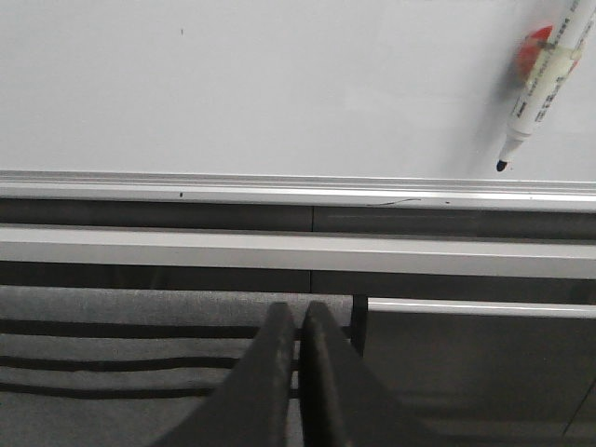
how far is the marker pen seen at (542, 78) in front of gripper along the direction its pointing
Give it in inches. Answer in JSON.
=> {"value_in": 4.8}
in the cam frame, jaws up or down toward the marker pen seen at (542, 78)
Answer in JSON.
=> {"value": "up"}
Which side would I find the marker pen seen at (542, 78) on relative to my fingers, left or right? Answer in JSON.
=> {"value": "right"}
